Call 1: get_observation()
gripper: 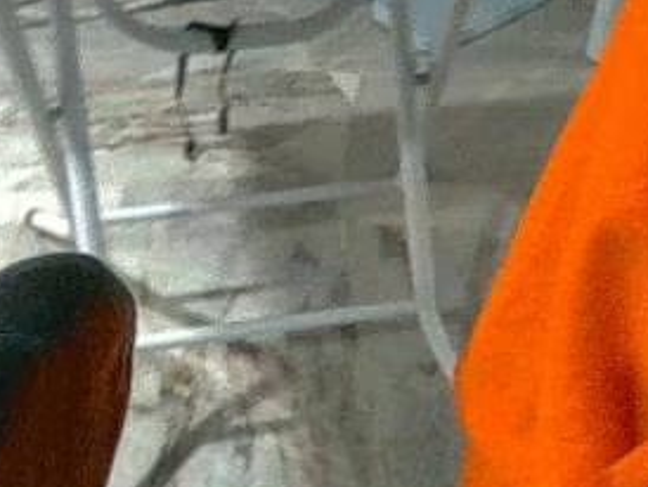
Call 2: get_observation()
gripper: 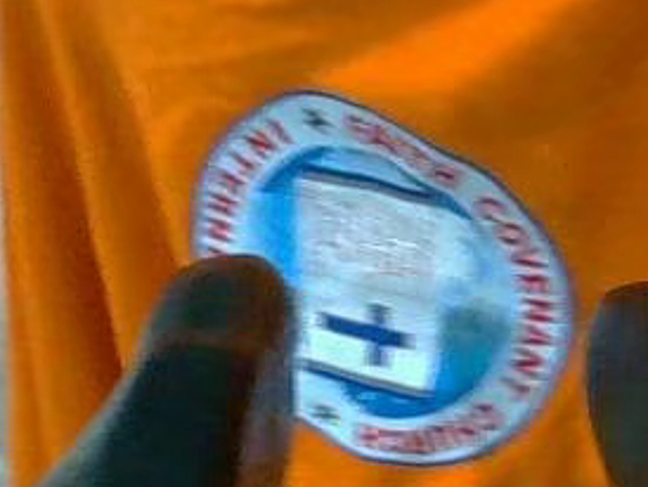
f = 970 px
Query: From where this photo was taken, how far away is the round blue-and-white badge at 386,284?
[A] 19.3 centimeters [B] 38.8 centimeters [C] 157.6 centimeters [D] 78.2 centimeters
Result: A
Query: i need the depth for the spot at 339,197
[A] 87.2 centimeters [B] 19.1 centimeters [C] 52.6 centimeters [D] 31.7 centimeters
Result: B
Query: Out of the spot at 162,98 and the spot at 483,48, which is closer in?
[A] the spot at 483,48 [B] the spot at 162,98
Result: A
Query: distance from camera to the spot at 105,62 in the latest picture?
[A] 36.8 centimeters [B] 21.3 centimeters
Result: B
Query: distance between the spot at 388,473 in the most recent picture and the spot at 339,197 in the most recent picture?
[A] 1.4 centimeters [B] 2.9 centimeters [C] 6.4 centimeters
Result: C
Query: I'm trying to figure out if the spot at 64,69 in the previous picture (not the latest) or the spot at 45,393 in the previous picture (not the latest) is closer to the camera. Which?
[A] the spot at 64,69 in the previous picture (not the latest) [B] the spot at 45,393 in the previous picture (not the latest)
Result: B
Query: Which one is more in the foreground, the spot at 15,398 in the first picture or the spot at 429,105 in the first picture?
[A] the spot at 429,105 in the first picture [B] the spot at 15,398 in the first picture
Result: B
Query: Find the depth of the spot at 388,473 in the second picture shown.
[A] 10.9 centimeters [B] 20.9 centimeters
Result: B
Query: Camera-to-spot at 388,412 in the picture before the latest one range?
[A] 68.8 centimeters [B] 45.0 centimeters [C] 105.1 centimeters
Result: C
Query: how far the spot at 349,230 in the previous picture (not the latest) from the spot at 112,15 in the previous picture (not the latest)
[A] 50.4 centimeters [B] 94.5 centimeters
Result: A
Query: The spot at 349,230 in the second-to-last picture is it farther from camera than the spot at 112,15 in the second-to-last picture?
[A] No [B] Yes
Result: B
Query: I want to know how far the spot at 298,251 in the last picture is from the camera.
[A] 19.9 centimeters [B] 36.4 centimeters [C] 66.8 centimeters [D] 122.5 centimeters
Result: A
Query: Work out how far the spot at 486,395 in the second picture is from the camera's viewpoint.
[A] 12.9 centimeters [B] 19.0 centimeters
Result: B
